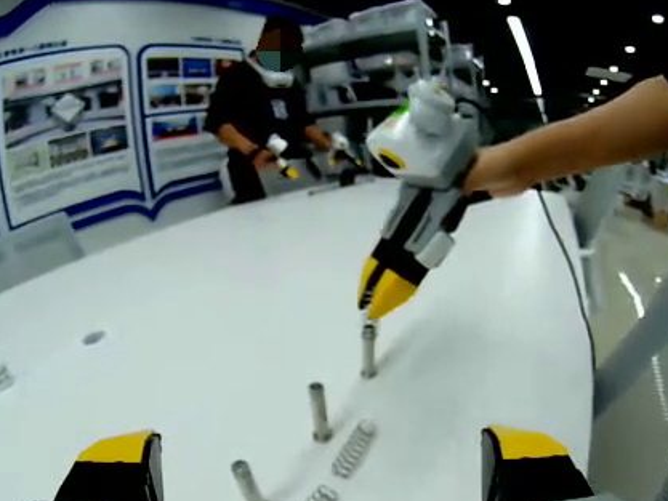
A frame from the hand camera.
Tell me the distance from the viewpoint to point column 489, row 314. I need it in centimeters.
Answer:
Approx. 42.0 cm.
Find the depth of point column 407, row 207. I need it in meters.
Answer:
Approx. 0.308 m.
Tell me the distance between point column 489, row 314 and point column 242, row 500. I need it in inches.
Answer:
Approx. 14.6 in.
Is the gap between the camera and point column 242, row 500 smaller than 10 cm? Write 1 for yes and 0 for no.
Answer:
0
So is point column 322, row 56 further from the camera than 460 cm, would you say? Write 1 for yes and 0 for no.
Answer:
0
